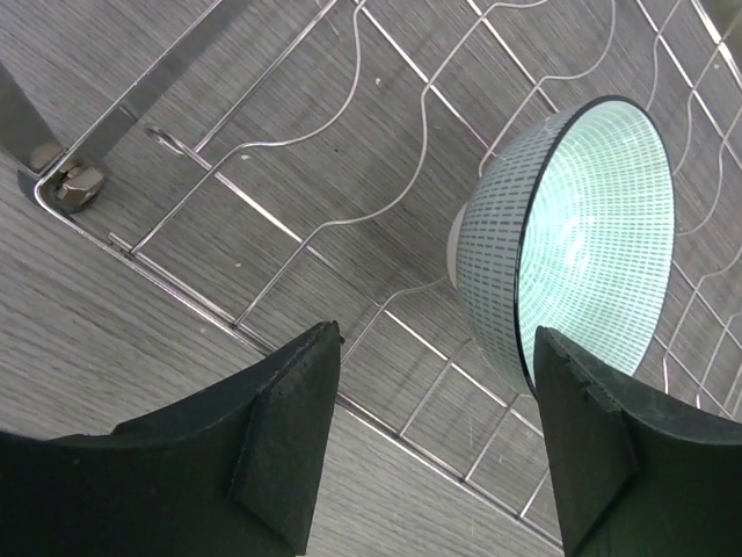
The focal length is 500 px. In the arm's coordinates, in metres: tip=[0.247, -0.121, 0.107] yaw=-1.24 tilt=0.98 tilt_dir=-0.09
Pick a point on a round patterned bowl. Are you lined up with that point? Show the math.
Round patterned bowl: at (564, 234)
Where the gripper would land, going straight down: (328, 319)
Gap right in the image ≈ 0.078 m
Gap up in the image ≈ 0.037 m
Image right, in the arm's axes = (cos(yaw), sin(yaw)) = (cos(-1.24), sin(-1.24)) = (0.325, -0.946)
Image up, in the arm's axes = (-sin(yaw), cos(yaw)) = (0.946, 0.325)
Move = gap right × image right + gap up × image up = 0.078 × (0.325, -0.946) + 0.037 × (0.946, 0.325) = (0.060, -0.062) m
New position = tip + move = (0.247, -0.121) + (0.060, -0.062) = (0.307, -0.183) m
Length of the move = √(0.060² + (-0.062)²) = 0.086 m
Lined up (within 0.02 m)? 0.086 ≥ 0.02, so no
